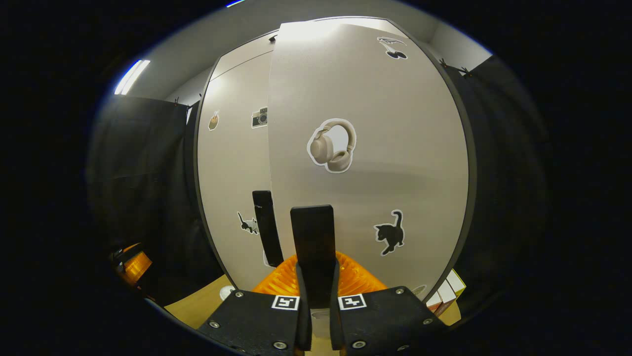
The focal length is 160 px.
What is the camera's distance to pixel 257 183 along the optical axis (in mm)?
248

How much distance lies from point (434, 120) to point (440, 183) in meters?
0.072

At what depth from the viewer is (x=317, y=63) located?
0.129m

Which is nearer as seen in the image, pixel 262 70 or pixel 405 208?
pixel 405 208

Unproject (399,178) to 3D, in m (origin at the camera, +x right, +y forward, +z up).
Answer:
(0.077, 0.134, 0.004)

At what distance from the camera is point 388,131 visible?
128mm

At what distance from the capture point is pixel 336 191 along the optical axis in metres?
0.149

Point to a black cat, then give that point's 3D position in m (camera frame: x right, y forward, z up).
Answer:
(390,239), at (0.078, 0.146, -0.070)

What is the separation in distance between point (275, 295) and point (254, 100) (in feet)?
1.026

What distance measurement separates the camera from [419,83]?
10.9 centimetres

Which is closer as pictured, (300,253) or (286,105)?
(300,253)

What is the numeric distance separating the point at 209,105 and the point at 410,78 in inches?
16.37

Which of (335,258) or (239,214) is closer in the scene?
(335,258)

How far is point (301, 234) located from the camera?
0.386 ft

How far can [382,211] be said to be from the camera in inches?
5.62

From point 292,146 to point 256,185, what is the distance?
133mm

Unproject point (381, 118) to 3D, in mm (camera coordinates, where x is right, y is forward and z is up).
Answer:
(60, 127, 67)

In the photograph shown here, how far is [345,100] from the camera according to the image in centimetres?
13.2
